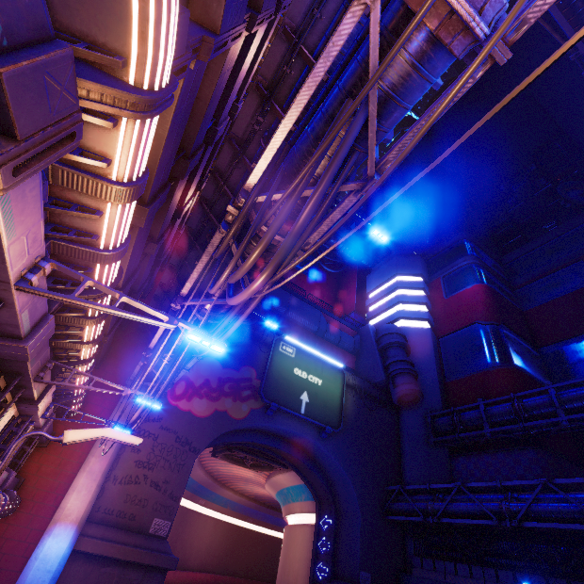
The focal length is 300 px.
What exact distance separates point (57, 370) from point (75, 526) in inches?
267

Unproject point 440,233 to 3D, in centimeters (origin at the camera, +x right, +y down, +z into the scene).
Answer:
(3145, -1249, 6383)

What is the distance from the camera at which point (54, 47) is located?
240 cm

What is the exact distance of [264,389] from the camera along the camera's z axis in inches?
877

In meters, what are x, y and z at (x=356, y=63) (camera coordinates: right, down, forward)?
(1.09, -3.86, 5.07)

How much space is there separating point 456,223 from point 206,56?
66.6 m

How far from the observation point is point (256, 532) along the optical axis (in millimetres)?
54399

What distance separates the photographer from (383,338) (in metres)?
31.0

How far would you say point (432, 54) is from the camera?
14.9 feet

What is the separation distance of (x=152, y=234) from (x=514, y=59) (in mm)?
67630

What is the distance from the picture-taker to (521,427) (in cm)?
2137

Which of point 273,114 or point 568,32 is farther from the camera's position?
point 568,32

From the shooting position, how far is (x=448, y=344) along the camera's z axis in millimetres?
32880

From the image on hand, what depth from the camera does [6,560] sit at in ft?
45.7

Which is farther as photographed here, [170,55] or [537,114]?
[537,114]

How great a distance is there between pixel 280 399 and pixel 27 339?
61.3 ft

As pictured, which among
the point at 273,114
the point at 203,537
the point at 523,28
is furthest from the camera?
the point at 203,537

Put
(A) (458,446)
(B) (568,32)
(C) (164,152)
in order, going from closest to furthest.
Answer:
(C) (164,152), (B) (568,32), (A) (458,446)

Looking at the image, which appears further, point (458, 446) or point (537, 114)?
point (537, 114)

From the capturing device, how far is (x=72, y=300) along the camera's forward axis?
15.3 ft

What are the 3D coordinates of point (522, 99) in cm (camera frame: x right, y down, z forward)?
(4019, -3361, 5238)

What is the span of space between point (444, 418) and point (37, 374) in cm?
2930

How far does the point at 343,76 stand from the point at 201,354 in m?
7.99
